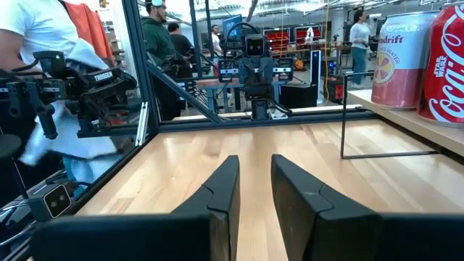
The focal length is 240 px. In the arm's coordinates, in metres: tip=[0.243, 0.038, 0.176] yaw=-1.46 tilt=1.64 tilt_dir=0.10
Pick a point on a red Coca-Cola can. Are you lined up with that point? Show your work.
Red Coca-Cola can: pixel (440, 108)
Going straight down, the gripper lands: below the image
Error right in the image ≈ 0.211 m
Error up in the image ≈ 0.147 m
Image right, in the arm's axes = (cos(yaw), sin(yaw)) = (cos(-1.46), sin(-1.46)) = (0.111, -0.994)
Image up, in the arm's axes = (-sin(yaw), cos(yaw)) = (0.994, 0.111)
Move = error right × image right + error up × image up = 0.211 × (0.111, -0.994) + 0.147 × (0.994, 0.111) = (0.170, -0.193) m
Target = tip + move = (0.243, 0.038) + (0.170, -0.193) = (0.413, -0.155) m
Distance to move = √(0.170² + (-0.193)²) = 0.257 m
Lined up (within 0.02 m)? 0.257 ≥ 0.02, so no
